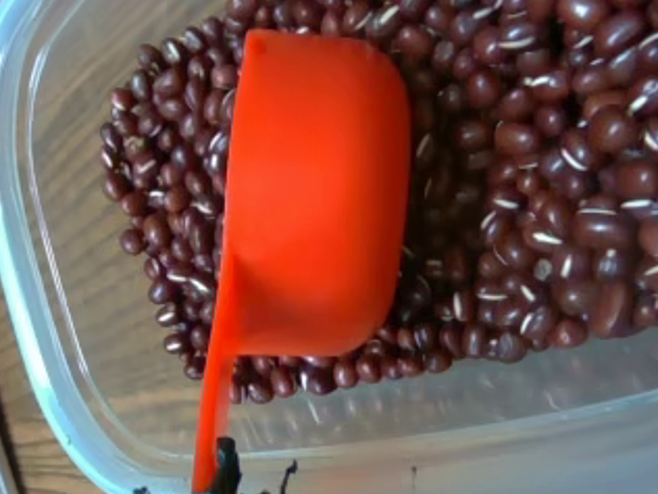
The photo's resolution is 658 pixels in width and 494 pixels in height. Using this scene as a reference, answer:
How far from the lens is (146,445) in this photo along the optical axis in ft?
0.81

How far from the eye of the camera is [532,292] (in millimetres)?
125

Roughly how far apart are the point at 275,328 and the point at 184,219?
51 mm

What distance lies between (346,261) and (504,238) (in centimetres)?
3.4

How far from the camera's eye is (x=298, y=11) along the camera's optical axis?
0.14m

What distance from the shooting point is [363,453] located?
0.19 metres

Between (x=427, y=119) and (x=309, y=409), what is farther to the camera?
(x=309, y=409)

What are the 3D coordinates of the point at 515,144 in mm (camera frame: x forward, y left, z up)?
(123, -31, 17)

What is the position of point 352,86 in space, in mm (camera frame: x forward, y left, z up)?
(116, -3, 26)

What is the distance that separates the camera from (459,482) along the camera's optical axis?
0.17m

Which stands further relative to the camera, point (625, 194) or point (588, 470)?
point (588, 470)

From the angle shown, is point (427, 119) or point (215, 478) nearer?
point (215, 478)

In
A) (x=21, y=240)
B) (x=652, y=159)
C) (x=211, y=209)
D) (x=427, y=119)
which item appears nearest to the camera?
(x=652, y=159)

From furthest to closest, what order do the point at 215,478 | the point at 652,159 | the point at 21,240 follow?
the point at 21,240
the point at 652,159
the point at 215,478

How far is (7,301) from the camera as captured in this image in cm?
30.0

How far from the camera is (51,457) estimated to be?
0.29 m

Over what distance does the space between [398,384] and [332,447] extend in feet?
0.10

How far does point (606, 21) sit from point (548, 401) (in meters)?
0.08

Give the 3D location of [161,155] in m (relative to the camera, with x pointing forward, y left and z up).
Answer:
(0.160, 0.040, 0.022)

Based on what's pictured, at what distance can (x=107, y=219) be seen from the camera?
24.6cm

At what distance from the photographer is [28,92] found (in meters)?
0.27

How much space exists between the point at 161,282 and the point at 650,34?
11.1 cm

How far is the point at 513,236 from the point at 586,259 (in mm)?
16
